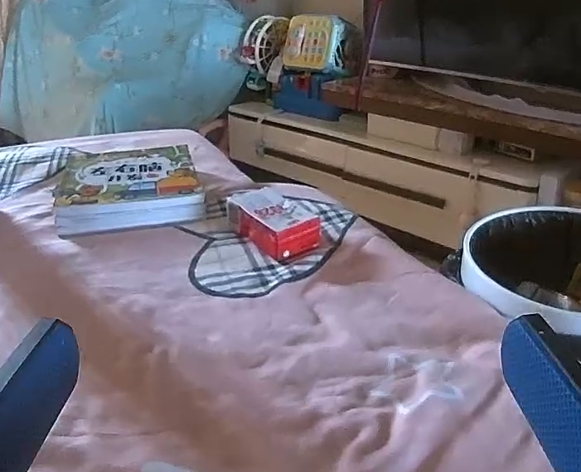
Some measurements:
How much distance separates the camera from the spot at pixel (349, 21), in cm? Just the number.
173.2
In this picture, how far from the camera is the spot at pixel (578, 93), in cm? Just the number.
116.0
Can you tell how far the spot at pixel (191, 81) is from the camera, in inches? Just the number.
69.5
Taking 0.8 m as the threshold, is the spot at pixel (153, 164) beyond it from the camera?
No.
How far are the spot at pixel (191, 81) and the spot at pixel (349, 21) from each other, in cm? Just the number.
61.5
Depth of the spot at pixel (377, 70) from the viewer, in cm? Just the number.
163.4
